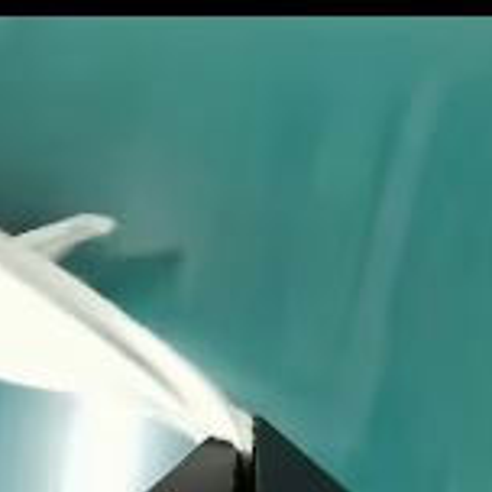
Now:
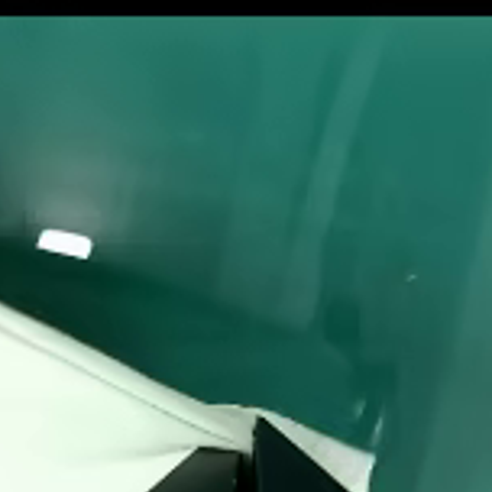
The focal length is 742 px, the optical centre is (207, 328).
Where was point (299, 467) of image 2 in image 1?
on the gripper
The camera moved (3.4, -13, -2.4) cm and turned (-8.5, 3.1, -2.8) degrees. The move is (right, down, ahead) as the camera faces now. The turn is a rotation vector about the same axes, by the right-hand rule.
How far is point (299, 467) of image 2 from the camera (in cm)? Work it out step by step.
Match in image 1: it moves with the camera, so can't triangulate
Estimated depth ≈ 13.8 cm
